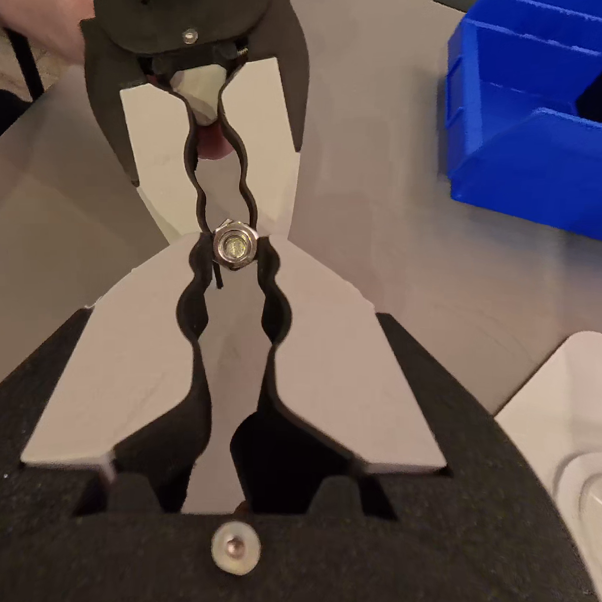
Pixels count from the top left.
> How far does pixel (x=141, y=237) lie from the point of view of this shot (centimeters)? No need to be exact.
27
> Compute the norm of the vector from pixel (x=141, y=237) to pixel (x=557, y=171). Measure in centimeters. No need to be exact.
30
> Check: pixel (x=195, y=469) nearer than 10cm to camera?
no
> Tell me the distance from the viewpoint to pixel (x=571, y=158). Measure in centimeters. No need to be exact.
30
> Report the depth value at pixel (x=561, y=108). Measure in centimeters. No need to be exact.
46
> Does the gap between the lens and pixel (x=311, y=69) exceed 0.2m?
yes
